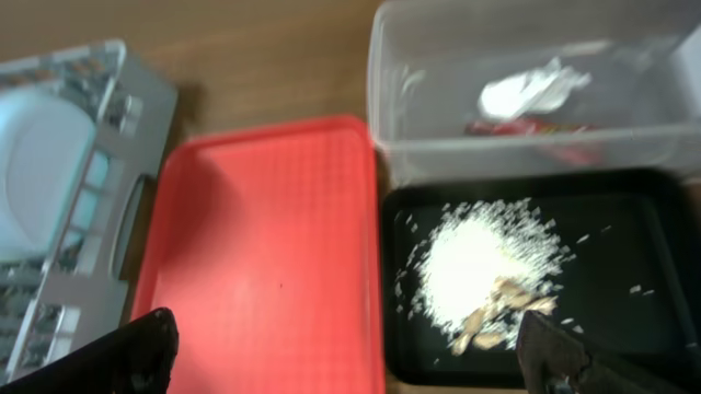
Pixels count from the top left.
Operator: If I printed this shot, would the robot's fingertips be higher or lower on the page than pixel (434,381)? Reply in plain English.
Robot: In the shot, the robot's fingertips appear higher than pixel (434,381).
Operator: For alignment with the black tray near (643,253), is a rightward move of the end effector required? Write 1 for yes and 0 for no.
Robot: 1
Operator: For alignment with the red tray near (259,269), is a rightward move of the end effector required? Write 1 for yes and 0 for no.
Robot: 0
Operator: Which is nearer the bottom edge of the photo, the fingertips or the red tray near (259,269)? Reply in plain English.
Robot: The fingertips are nearer the bottom of the photo than the red tray near (259,269).
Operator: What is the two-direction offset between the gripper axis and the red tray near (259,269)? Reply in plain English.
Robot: The sideways and vertical offset from the gripper's axis to the red tray near (259,269) is 10.4 cm left and 17.9 cm down.
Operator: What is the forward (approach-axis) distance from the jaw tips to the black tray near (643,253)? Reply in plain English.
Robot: Projected onto the approach axis, the distance from the fingertips to the black tray near (643,253) comes to 20.4 cm.
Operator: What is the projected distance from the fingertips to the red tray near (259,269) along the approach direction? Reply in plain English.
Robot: Counting only the direction the gripper points, the red tray near (259,269) is ahead of the jaw tips by 26.9 cm.
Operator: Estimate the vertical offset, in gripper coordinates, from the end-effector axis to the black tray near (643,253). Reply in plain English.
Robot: In gripper coordinates, the vertical correction needed to align with the black tray near (643,253) is 11.2 cm down.
